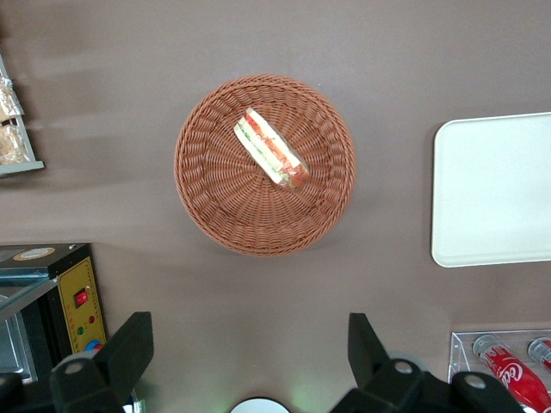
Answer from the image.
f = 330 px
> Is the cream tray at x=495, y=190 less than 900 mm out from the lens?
Yes
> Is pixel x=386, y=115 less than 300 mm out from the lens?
No
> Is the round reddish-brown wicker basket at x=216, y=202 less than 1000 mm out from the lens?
Yes
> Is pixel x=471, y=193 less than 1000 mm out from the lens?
Yes
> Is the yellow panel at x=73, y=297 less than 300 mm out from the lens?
No
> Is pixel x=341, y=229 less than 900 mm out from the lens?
Yes
